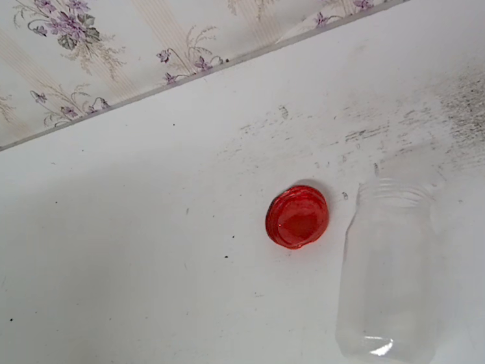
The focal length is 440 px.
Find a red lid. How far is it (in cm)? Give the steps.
Position in the image: (295, 221)
Opposite edges: (267, 231), (326, 202)
Size in pixels = sqrt((326 - 267)**2 + (231 - 202)**2) = 66 px
Real size ~ 6.5 cm
Distance = focal length * real size / size in pixels = 440 * 6.5 / 66 = 43.3 cm
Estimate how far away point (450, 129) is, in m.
0.420
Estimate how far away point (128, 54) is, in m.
0.611
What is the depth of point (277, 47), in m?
0.562
